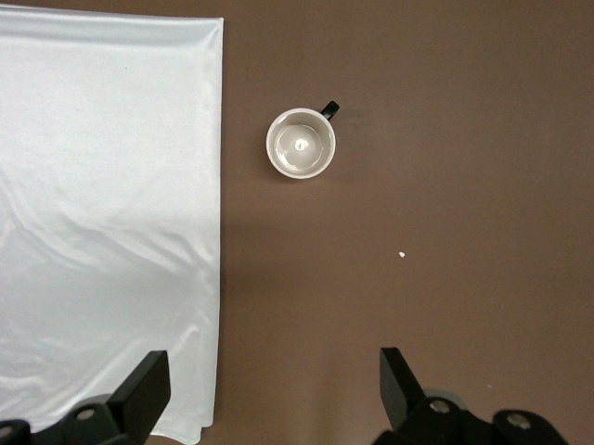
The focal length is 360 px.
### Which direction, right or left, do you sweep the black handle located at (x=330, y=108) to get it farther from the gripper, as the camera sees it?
right

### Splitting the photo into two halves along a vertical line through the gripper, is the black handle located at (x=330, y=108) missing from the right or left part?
left

